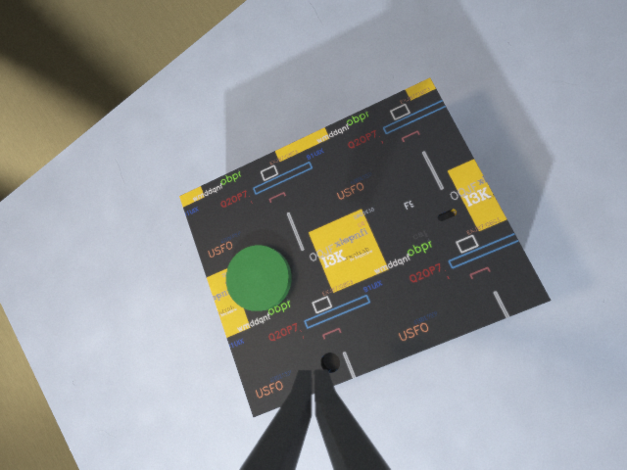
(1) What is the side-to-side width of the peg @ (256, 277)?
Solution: 0.039 m
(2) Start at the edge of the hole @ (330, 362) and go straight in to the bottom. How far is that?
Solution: 0.010 m
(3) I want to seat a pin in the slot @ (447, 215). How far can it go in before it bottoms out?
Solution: 0.007 m
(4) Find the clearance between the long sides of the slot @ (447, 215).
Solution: 0.004 m
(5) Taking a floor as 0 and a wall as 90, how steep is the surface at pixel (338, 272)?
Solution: 0°
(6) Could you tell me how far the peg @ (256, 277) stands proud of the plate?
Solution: 0.008 m
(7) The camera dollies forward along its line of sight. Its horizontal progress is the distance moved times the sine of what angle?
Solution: 14°
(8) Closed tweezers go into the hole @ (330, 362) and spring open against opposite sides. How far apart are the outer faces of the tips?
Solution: 0.011 m
